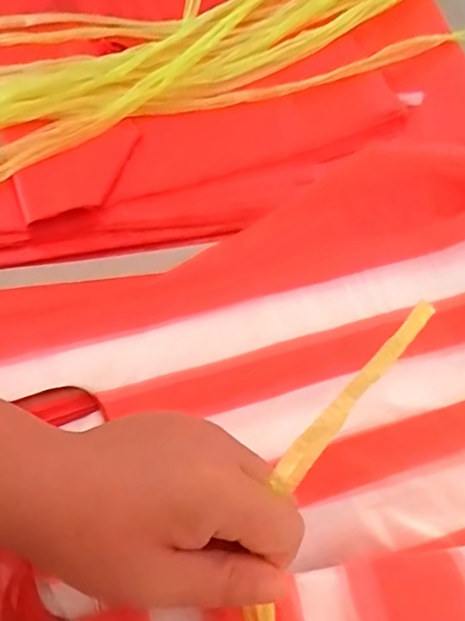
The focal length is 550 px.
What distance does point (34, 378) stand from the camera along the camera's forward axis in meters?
0.333

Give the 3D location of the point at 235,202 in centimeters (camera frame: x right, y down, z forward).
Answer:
(0.1, -8.7, 46.3)

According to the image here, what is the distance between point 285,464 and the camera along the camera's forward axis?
0.798 feet

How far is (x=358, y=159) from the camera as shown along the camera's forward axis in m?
0.494

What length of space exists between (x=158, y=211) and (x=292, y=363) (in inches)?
6.89

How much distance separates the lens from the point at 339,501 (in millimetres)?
321

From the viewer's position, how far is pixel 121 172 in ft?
1.488

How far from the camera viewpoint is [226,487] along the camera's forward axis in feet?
0.729

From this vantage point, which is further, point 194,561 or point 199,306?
point 199,306

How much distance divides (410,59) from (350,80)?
0.199 feet

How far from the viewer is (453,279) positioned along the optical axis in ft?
1.332

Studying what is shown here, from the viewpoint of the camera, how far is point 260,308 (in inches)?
14.92

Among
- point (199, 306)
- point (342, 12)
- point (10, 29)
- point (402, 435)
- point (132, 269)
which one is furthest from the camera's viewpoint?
point (342, 12)

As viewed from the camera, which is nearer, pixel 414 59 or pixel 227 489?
pixel 227 489

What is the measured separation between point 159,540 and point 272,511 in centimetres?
5.0

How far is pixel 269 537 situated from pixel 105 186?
0.311 metres

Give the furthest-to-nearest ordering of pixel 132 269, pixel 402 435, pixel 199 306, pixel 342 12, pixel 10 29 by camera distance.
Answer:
pixel 342 12 > pixel 10 29 > pixel 132 269 > pixel 199 306 > pixel 402 435

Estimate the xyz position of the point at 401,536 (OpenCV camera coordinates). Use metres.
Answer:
(0.096, 0.131, 0.325)

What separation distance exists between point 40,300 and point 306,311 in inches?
7.46

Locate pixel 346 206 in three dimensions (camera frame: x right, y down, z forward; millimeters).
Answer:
(90, -82, 463)

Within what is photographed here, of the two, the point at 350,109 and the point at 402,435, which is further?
the point at 350,109

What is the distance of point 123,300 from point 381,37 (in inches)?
15.24

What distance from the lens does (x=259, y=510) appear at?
22.7 centimetres
